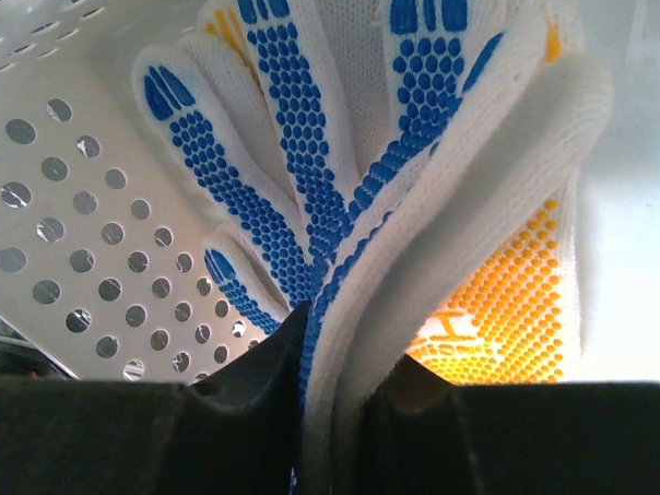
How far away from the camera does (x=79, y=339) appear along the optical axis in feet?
0.508

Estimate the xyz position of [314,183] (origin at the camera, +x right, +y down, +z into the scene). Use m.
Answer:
(-0.005, -0.020, 0.132)

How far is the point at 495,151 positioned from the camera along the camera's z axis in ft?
0.249

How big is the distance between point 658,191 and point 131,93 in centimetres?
17.6

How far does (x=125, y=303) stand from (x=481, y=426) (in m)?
0.166

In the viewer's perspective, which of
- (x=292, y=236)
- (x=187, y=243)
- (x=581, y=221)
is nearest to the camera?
(x=581, y=221)

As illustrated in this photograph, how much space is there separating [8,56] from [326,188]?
0.319 ft

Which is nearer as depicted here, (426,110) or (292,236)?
(426,110)

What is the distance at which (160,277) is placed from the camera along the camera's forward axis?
0.182m

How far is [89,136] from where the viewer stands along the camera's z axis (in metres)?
0.162

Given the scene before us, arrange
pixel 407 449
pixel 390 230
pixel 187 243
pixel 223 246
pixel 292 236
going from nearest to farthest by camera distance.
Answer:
pixel 407 449 < pixel 390 230 < pixel 292 236 < pixel 223 246 < pixel 187 243

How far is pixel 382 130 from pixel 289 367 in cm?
7.1

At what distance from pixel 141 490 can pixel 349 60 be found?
111 millimetres

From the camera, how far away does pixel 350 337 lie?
0.083 metres

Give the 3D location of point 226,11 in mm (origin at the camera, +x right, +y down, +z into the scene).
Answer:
(-29, -66, 120)

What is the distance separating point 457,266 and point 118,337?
0.462ft

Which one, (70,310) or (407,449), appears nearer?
(407,449)

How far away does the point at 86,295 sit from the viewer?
0.158 m

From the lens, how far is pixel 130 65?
153 mm

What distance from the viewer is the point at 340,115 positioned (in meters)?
0.121

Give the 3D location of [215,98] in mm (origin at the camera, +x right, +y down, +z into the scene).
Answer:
(-35, -46, 134)

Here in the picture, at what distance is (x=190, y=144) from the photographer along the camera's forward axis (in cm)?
14.4

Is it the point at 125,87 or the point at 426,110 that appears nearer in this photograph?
the point at 426,110
